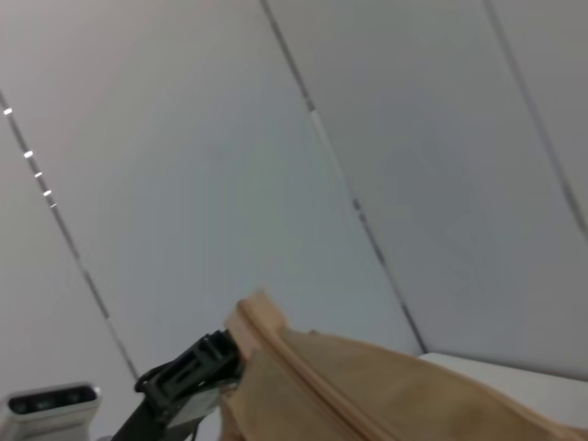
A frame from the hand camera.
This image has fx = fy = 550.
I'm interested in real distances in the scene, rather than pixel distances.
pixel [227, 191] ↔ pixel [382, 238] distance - 26.3 cm.
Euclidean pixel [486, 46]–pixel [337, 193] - 35.4 cm.
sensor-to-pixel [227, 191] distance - 83.5 cm.
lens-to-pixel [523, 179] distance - 64.1 cm.
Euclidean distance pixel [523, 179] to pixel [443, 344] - 34.6 cm.
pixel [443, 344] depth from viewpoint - 88.5 cm.
